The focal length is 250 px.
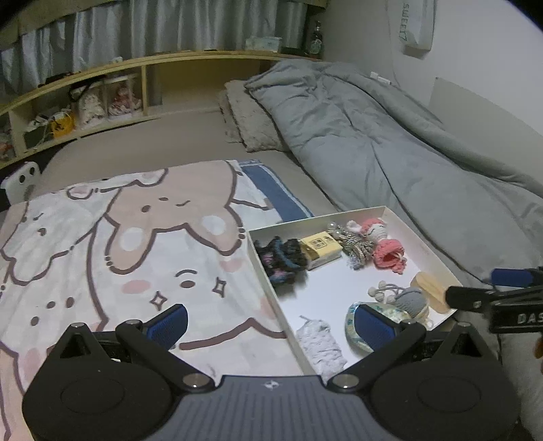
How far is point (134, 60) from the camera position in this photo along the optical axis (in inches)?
28.41

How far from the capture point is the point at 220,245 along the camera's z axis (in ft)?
1.469

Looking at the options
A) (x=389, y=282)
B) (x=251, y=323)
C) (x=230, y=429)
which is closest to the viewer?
(x=230, y=429)

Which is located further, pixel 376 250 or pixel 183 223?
pixel 183 223

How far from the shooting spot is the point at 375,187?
53.8cm

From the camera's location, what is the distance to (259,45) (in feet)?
3.199

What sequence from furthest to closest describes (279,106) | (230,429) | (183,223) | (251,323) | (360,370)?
(279,106) > (183,223) > (251,323) > (360,370) > (230,429)

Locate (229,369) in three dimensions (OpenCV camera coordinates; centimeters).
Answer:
(-5.3, 15.6, 29.1)

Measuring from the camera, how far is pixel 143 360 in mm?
68

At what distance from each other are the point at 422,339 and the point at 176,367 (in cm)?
8.7

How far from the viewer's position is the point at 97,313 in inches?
12.20

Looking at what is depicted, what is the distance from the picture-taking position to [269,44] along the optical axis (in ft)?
3.179

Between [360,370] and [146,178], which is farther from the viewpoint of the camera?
[146,178]

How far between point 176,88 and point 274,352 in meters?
1.364

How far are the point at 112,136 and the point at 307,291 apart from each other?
97.3 centimetres

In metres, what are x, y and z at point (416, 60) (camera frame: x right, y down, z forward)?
(0.627, -0.798, 0.723)

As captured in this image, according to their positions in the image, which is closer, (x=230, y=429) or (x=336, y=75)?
(x=230, y=429)

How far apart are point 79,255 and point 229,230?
12.13 inches

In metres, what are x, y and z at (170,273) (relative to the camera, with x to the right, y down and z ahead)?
(-0.166, 0.045, 0.397)

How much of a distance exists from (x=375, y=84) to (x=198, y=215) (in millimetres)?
783

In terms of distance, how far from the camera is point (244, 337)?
1.077 ft

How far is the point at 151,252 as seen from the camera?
1.384ft

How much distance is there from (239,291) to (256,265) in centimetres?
5.0
